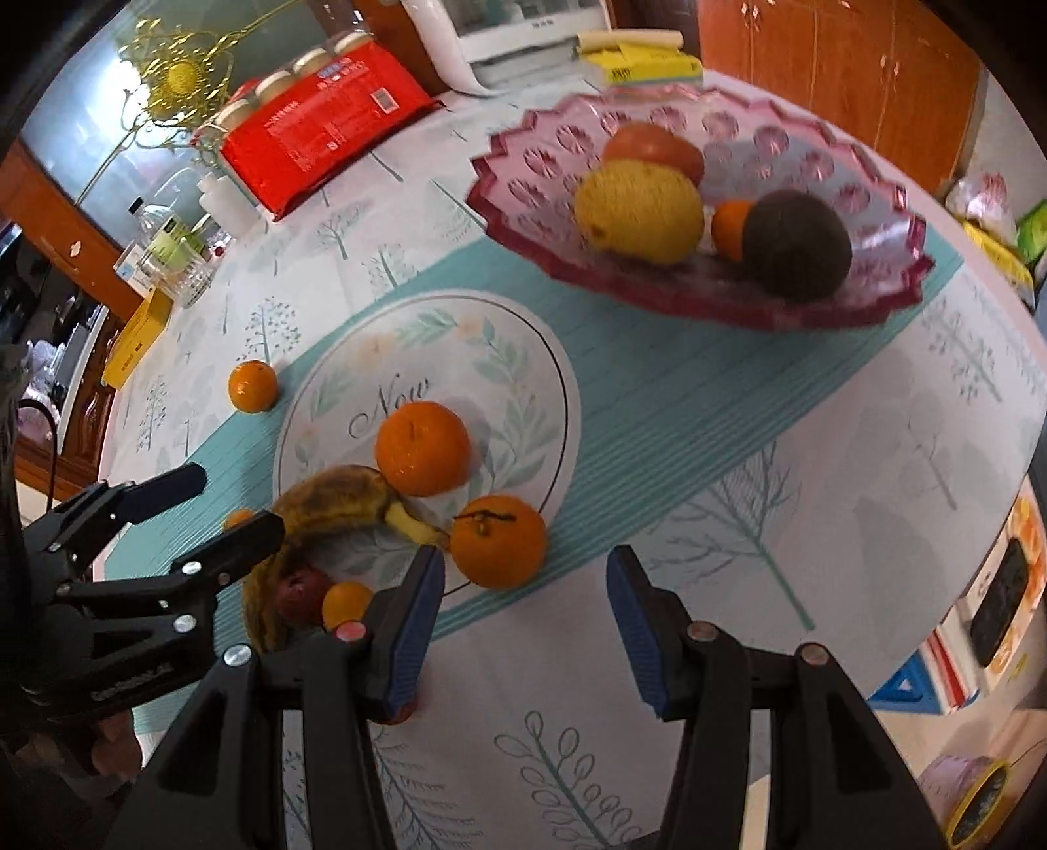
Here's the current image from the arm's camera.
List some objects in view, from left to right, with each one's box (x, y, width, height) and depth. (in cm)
orange fruit: [228, 360, 51, 53]; 23.6 cm
banana: [242, 465, 206, 187]; 18.5 cm
red apple: [275, 564, 59, 65]; 17.0 cm
orange fruit: [322, 581, 52, 50]; 16.4 cm
orange fruit: [374, 401, 97, 96]; 17.2 cm
orange fruit: [450, 494, 98, 96]; 15.1 cm
orange fruit: [711, 200, 43, 63]; 17.8 cm
dark avocado: [742, 189, 110, 114]; 12.8 cm

